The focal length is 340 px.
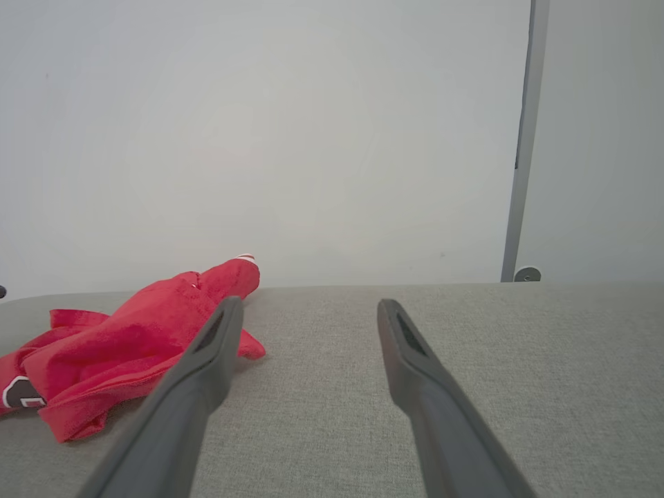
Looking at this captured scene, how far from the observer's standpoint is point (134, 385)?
22.9cm

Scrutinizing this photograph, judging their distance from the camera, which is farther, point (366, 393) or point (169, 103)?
point (169, 103)

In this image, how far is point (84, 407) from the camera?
22.2 cm

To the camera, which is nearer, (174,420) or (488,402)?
(174,420)

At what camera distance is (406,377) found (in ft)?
0.255

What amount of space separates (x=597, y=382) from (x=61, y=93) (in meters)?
0.775

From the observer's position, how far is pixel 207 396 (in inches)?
3.15

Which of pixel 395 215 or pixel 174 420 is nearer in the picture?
pixel 174 420

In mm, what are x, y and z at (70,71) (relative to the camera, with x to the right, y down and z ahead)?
(-420, -287, 504)

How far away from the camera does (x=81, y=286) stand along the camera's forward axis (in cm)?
66.6

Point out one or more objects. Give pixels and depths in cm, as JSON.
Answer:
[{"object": "garment", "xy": [106, 353], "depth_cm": 24.5}]

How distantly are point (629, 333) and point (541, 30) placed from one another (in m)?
0.412

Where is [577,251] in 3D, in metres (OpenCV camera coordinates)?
(0.416, 0.004, 0.606)

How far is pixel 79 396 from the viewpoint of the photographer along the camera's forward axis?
0.720 feet

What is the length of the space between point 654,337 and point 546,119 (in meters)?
0.357

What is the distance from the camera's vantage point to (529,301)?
1.187ft

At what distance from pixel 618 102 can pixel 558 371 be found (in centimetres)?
46.3

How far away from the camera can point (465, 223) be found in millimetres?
570
